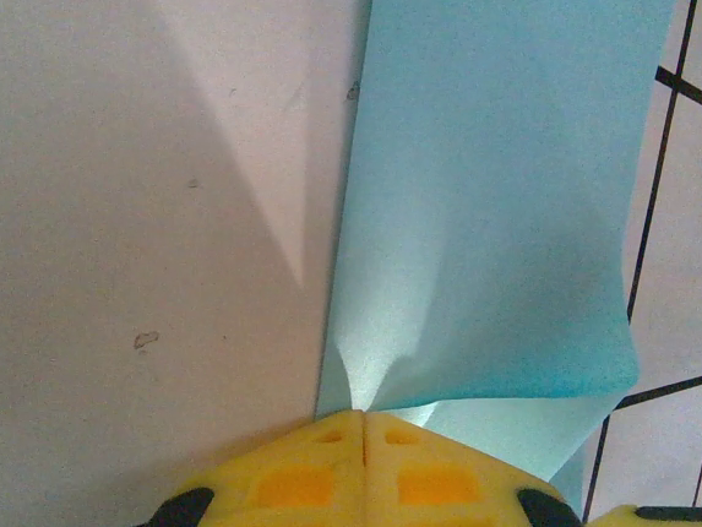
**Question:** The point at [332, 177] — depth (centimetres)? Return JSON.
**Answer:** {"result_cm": 8.1}

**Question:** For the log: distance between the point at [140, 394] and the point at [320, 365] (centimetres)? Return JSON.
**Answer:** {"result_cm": 3.0}

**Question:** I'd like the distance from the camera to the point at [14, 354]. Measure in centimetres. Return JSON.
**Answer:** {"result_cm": 6.0}

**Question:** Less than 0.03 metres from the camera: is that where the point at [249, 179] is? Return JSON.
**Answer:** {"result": false}

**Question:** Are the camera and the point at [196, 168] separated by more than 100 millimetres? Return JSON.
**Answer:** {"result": false}

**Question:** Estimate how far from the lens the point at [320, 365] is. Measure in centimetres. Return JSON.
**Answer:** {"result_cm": 8.7}

